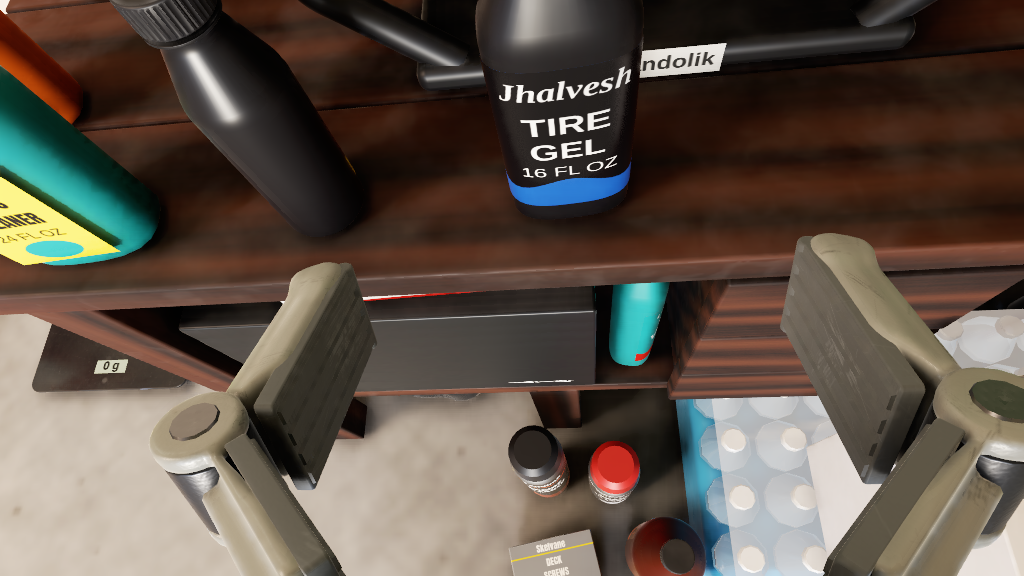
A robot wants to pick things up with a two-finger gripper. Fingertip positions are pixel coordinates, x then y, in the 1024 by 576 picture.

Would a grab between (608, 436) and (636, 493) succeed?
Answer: Yes

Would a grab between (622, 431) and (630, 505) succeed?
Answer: Yes

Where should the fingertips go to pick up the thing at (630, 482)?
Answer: [[584, 458], [644, 478]]

